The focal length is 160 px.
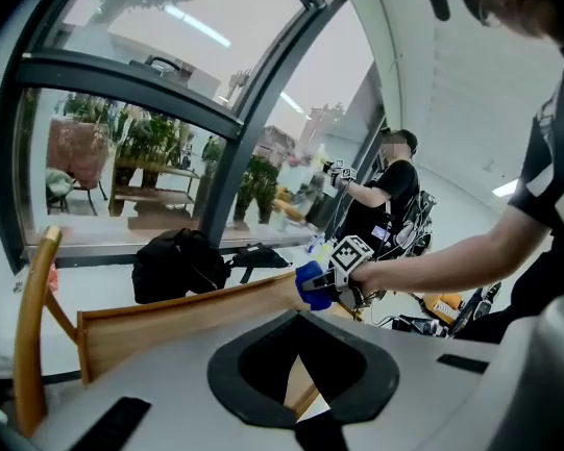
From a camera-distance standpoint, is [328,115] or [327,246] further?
[327,246]

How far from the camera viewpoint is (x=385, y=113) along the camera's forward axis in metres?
1.276

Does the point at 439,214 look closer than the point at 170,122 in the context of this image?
No

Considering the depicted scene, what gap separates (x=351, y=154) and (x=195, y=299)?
198.7cm

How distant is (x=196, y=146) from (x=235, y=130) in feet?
0.581

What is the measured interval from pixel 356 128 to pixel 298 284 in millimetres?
1745

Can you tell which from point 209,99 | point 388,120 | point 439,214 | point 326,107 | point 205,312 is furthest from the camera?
point 439,214

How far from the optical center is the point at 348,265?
314 mm

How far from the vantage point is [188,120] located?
1.533 feet

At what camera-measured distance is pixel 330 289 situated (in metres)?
0.347

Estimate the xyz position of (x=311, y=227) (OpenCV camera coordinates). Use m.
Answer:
(0.343, 0.023, 1.833)

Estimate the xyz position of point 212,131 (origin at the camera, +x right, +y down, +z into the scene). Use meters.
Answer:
(-0.280, -0.374, 0.560)

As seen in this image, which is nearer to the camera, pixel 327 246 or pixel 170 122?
pixel 170 122

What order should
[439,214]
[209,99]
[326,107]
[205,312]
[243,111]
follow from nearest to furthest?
[205,312] < [209,99] < [243,111] < [326,107] < [439,214]

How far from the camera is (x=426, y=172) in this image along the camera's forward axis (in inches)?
98.06

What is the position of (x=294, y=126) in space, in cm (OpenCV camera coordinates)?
(7.1, -63.1, 91.8)

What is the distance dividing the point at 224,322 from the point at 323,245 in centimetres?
128.3

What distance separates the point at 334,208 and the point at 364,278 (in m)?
1.835

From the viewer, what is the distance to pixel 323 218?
6.523 ft

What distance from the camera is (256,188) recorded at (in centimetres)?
97.9

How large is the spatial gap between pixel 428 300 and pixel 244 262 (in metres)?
3.601

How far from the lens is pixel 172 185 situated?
0.626 metres

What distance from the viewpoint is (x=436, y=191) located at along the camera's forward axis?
238.9 centimetres
